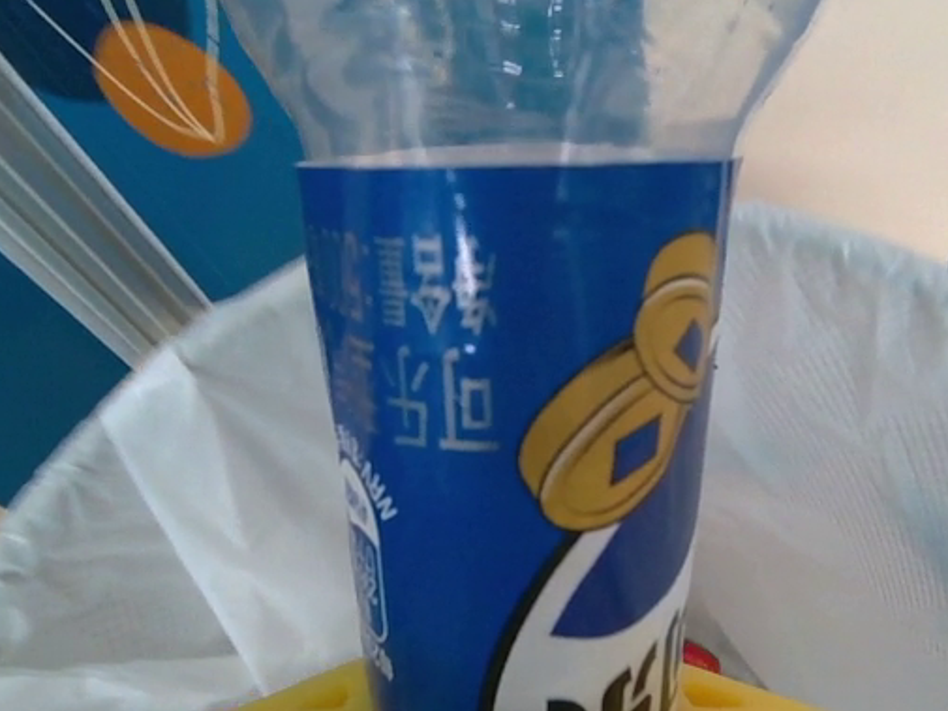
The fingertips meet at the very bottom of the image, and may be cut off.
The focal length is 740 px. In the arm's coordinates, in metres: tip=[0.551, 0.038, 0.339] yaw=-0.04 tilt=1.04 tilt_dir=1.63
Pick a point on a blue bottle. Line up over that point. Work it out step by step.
Blue bottle: at (509, 445)
Going straight down, the gripper lands at: (522, 699)
Gap right in the picture ≈ 0.010 m
Gap up in the picture ≈ 0.003 m
Picture right, in the arm's axes = (cos(yaw), sin(yaw)) = (cos(-0.04), sin(-0.04)) = (0.999, -0.040)
Picture up, in the arm's axes = (-sin(yaw), cos(yaw)) = (0.040, 0.999)
Move = gap right × picture right + gap up × picture up = 0.010 × (0.999, -0.040) + 0.003 × (0.040, 0.999) = (0.010, 0.003) m
Goal = tip + move = (0.551, 0.038) + (0.010, 0.003) = (0.561, 0.041) m
Length of the move = √(0.010² + 0.003²) = 0.010 m
Lined up before the move (within 0.02 m)? 0.010 < 0.02, so yes
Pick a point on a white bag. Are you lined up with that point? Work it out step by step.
White bag: at (902, 445)
Going straight down, the gripper lands at: (522, 699)
Gap right in the picture ≈ 0.084 m
Gap up in the picture ≈ 0.076 m
Picture right, in the arm's axes = (cos(yaw), sin(yaw)) = (cos(-0.04), sin(-0.04)) = (0.999, -0.040)
Picture up, in the arm's axes = (-sin(yaw), cos(yaw)) = (0.040, 0.999)
Move = gap right × picture right + gap up × picture up = 0.084 × (0.999, -0.040) + 0.076 × (0.040, 0.999) = (0.087, 0.073) m
Goal = tip + move = (0.551, 0.038) + (0.087, 0.073) = (0.638, 0.111) m
Length of the move = √(0.087² + 0.073²) = 0.114 m
Lined up (within 0.02 m)? 0.114 ≥ 0.02, so no
